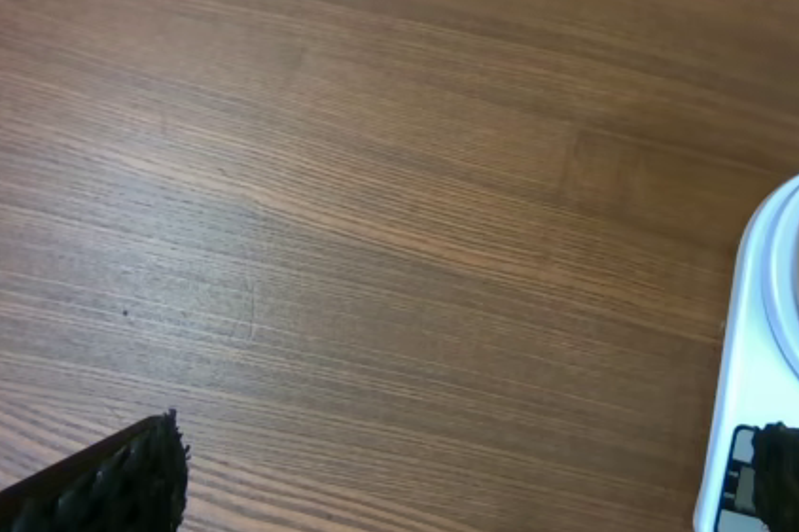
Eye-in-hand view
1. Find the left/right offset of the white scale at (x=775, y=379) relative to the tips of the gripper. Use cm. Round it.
15 right
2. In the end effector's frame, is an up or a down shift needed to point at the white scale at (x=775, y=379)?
down
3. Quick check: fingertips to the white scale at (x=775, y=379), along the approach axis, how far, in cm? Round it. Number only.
17
